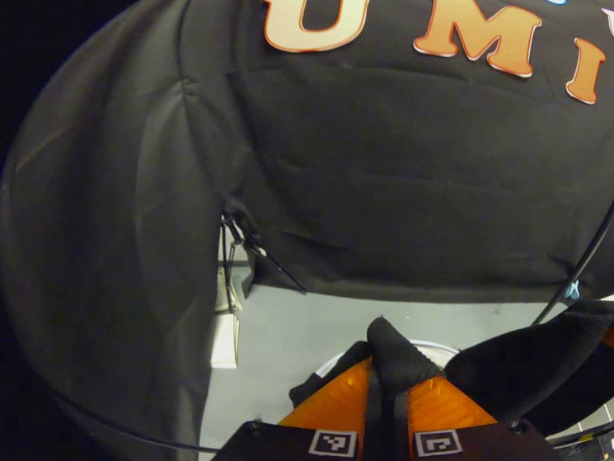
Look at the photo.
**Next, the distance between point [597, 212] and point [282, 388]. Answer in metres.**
~1.547 m

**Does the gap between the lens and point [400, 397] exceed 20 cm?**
no

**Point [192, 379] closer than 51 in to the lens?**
yes

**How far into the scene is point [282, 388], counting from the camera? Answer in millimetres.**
~824 mm

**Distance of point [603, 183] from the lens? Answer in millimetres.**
~511 mm

